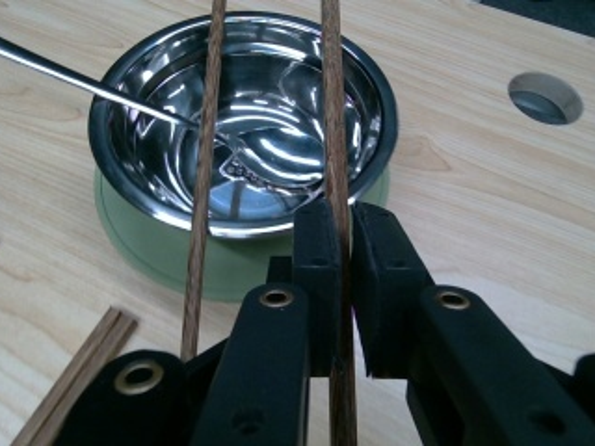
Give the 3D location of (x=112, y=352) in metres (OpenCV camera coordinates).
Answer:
(-0.079, 0.055, 0.175)

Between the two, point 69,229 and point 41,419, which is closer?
point 41,419

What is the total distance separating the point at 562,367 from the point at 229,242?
16.5 centimetres

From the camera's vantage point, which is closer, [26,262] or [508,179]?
[26,262]

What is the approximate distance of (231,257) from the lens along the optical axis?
0.648 ft

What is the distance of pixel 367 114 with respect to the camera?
0.196m

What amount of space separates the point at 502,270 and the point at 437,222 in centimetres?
4.0

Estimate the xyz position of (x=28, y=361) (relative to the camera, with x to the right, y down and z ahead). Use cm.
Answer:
(-11.6, 6.0, 17.6)

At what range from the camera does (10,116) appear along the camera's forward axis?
0.800 feet

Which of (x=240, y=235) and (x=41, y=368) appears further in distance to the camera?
(x=41, y=368)

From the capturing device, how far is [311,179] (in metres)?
0.209

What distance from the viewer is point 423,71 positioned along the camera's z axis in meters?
0.275

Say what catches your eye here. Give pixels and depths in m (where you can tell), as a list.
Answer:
- metal utensil handle (26, 60): 0.167 m
- brown chopstick (330, 112)

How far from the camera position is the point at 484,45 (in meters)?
0.292

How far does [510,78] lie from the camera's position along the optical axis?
0.274m

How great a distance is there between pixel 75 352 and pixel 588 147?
0.305m

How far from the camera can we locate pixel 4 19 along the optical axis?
0.944 ft

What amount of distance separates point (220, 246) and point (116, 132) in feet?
0.227
